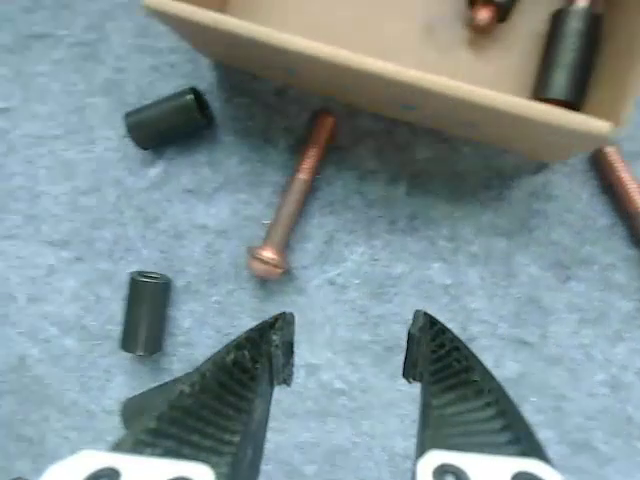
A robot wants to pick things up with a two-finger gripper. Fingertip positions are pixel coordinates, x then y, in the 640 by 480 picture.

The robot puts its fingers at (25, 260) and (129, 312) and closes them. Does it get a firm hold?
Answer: No

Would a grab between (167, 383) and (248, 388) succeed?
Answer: No

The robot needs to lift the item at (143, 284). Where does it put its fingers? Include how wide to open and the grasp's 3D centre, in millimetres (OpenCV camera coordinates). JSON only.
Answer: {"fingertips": [[115, 302], [192, 318]], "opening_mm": 38, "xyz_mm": [-81, 32, 206]}

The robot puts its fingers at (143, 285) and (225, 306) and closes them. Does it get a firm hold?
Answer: No

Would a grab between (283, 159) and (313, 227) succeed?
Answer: No

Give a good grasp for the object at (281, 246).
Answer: [[264, 181], [333, 205]]

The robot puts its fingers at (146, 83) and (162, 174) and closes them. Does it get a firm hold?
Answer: Yes

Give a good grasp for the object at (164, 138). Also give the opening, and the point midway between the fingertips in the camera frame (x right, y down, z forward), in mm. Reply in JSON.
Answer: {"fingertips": [[133, 60], [216, 189]], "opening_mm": 70, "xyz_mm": [-70, -52, 201]}

